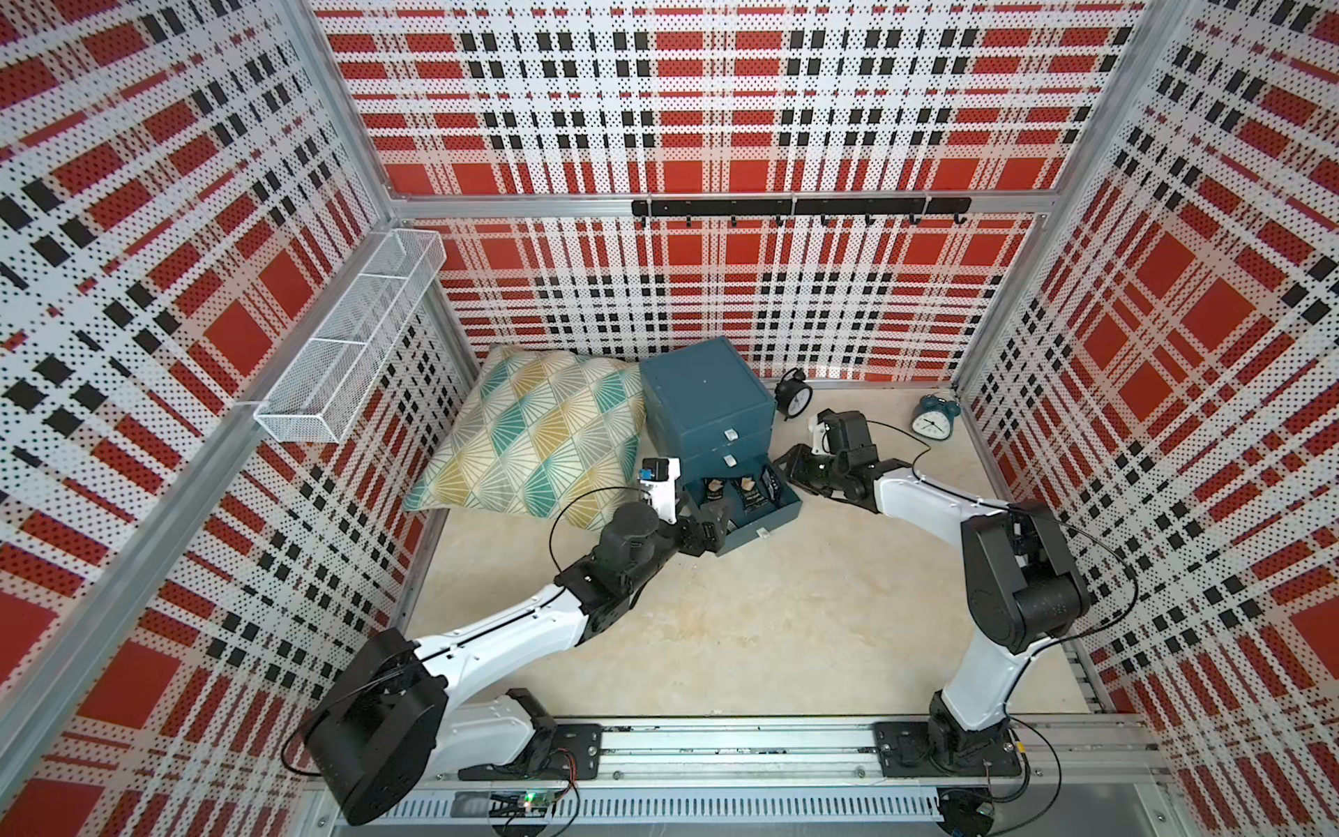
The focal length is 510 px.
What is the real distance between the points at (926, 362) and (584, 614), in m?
1.018
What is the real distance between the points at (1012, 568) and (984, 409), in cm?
81.6
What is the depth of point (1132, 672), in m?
0.794
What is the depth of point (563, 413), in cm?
96.4
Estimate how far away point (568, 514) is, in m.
0.911
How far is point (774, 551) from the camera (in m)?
0.957
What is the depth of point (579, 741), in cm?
75.9
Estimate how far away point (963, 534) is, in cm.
52.1
